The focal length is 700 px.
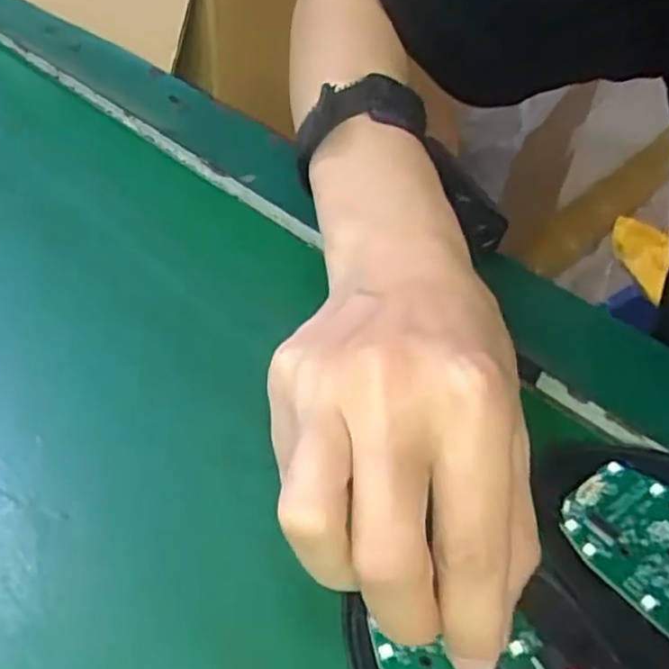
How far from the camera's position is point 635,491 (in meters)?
0.263

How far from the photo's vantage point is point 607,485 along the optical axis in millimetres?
264

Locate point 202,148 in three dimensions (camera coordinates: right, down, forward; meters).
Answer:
(-0.077, -0.110, 0.395)

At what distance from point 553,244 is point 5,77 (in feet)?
5.969

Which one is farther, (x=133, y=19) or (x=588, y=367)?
(x=133, y=19)

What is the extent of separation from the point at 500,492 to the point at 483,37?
208 millimetres

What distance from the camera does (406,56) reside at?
32.8 centimetres

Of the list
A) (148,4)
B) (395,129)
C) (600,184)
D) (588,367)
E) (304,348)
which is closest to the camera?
(304,348)

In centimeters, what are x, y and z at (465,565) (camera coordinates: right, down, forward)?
(3.1, 5.6, 19.1)

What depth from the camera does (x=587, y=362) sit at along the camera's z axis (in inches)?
12.69

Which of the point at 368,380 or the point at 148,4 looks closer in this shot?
the point at 368,380

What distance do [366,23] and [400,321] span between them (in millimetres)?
171

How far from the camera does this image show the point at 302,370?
0.664ft

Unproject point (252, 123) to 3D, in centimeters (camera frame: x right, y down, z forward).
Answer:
(-4.9, -12.7, 40.6)

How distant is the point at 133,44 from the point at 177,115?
182 millimetres

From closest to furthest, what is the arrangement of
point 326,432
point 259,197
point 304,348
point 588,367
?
1. point 326,432
2. point 304,348
3. point 588,367
4. point 259,197

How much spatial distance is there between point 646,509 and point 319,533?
13.7 centimetres

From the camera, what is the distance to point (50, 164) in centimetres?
39.9

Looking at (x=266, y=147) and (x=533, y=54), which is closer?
(x=533, y=54)

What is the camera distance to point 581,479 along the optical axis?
267 millimetres

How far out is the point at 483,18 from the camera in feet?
0.985

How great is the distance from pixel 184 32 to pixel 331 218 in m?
0.299

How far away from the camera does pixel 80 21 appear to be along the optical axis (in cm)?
55.0
